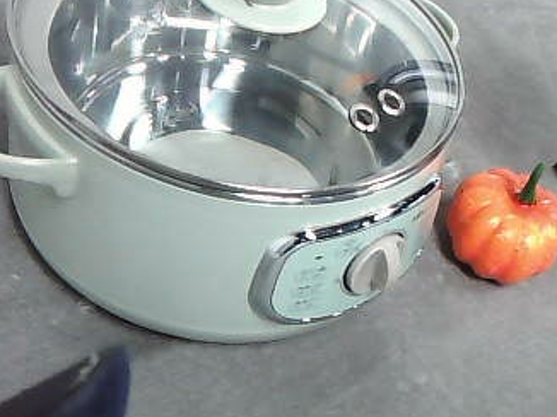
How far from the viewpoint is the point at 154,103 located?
0.523m

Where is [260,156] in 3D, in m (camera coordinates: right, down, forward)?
(-0.012, -0.036, 0.548)

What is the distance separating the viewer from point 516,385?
470 millimetres

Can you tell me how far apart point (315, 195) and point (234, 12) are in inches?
4.18

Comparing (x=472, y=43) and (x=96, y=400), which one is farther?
(x=472, y=43)

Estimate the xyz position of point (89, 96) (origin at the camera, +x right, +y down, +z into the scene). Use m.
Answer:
(-0.106, -0.064, 0.466)

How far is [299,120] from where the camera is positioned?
0.535 meters

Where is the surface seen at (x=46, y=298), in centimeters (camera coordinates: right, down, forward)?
(-12.8, 5.1, 46.3)

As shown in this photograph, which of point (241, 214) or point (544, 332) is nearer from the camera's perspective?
point (241, 214)

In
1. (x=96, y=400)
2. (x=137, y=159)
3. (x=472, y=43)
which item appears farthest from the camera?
(x=472, y=43)

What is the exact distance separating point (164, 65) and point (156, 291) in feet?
0.553

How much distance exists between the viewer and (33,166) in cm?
36.8

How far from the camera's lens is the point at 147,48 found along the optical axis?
1.629 feet

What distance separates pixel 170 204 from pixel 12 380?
5.52 inches

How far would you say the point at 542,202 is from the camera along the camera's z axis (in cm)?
52.0

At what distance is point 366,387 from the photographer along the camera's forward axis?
453 millimetres

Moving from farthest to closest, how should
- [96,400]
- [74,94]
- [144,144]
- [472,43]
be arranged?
[472,43]
[144,144]
[74,94]
[96,400]

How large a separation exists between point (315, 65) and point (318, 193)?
0.556ft

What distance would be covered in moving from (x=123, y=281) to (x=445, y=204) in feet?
0.853

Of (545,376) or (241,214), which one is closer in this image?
(241,214)

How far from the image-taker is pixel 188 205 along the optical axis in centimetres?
36.0

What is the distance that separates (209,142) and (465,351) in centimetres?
22.4

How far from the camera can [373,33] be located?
490 millimetres
